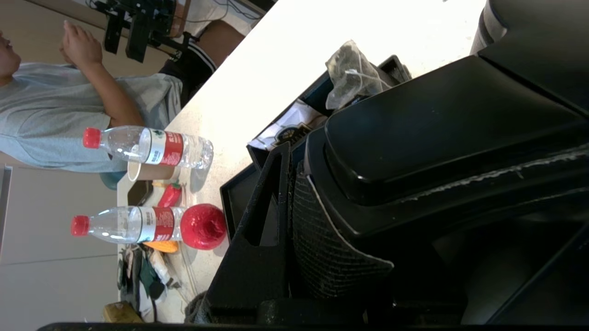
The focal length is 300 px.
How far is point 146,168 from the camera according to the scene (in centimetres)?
63.3

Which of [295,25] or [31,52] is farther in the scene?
[31,52]

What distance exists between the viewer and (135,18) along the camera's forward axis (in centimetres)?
94.0

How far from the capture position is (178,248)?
648 millimetres

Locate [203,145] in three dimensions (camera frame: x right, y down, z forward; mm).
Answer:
(-178, -47, 581)

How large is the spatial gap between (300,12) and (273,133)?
0.224m

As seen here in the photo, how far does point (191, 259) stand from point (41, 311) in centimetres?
146.4

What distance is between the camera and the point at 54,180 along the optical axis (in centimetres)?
177.6

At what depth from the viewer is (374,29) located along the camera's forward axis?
0.351 meters

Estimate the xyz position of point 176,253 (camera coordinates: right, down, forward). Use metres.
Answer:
(-0.260, 0.184, 0.655)

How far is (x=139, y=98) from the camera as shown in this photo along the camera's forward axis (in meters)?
1.054

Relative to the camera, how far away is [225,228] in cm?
50.8

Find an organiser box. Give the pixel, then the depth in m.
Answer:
(294, 132), 0.324 m

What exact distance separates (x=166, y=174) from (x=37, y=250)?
4.822 ft

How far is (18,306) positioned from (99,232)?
59.14 inches

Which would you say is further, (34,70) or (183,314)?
(34,70)

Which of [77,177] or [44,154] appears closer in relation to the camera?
[44,154]

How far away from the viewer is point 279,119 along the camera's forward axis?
311 mm

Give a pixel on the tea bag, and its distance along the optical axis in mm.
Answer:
(352, 73), 238 mm
